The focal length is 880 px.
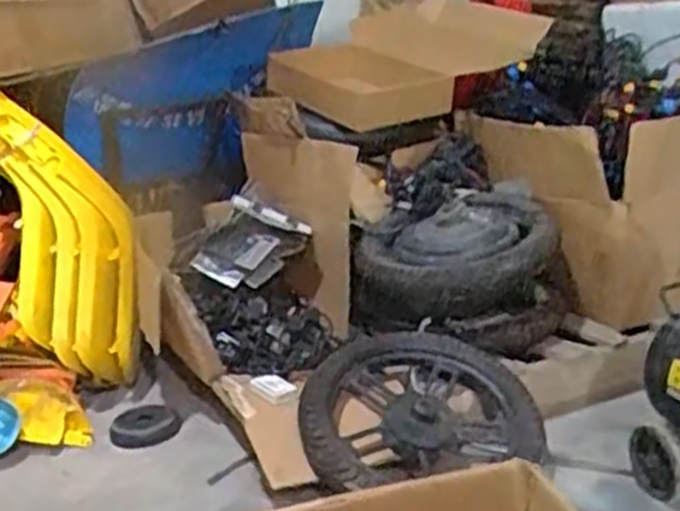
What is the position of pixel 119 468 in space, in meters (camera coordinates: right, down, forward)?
(-0.398, 0.384, 1.571)

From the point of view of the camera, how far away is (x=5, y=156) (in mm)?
1690

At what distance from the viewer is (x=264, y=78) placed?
189.7 cm

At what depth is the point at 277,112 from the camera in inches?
72.43

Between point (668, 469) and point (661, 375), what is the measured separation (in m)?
0.141

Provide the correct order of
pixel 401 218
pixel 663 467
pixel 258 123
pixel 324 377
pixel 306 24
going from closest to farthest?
pixel 663 467, pixel 324 377, pixel 401 218, pixel 258 123, pixel 306 24

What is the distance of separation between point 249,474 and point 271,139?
0.724m

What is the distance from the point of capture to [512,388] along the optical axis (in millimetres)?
1489

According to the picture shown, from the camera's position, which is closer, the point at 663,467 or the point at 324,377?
the point at 663,467

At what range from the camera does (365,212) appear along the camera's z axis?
1795 mm

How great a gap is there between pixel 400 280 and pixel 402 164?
0.873 feet

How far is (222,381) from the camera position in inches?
61.54

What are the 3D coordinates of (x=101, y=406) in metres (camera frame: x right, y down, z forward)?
(-0.492, 0.312, 1.795)

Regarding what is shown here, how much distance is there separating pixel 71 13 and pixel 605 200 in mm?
1062

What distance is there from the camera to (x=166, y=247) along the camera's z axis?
6.043 ft

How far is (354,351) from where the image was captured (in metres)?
1.596

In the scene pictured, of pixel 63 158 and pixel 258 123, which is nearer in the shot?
pixel 63 158

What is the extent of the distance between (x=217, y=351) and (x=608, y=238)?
0.928 meters

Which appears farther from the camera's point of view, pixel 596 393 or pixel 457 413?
pixel 596 393

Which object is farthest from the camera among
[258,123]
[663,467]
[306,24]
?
[306,24]

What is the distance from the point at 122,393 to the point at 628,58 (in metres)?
1.293

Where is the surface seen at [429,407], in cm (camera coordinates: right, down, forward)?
(14.2, 24.4, 141.3)

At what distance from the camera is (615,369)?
1662mm
